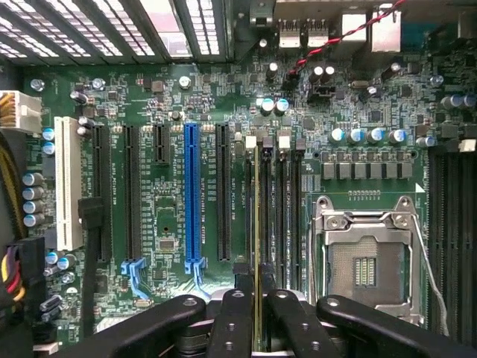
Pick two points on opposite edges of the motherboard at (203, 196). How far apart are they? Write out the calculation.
True size ~ 26.7 cm
Opposite edges: (41, 205), (428, 185)
Size in pixels = sqrt((428 - 41)**2 + (205 - 185)**2) = 388 px
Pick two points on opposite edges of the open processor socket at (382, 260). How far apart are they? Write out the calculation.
True size ~ 7.0 cm
Opposite edges: (319, 260), (420, 260)
Size in pixels = 420 - 319 = 101 px
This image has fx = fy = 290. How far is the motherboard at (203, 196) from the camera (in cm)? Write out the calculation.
Depth = focal length * true size / size in pixels = 290 * 26.7 / 388 = 20.0 cm
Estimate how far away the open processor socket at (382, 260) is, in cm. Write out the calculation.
Depth = focal length * true size / size in pixels = 290 * 7.0 / 101 = 20.1 cm
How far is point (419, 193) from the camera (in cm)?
20.1
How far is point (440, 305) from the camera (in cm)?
18.1
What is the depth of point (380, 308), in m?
0.198
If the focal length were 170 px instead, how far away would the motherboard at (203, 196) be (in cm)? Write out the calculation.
Depth = focal length * true size / size in pixels = 170 * 26.7 / 388 = 11.7 cm
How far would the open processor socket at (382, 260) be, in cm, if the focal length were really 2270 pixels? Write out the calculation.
Depth = focal length * true size / size in pixels = 2270 * 7.0 / 101 = 157.3 cm
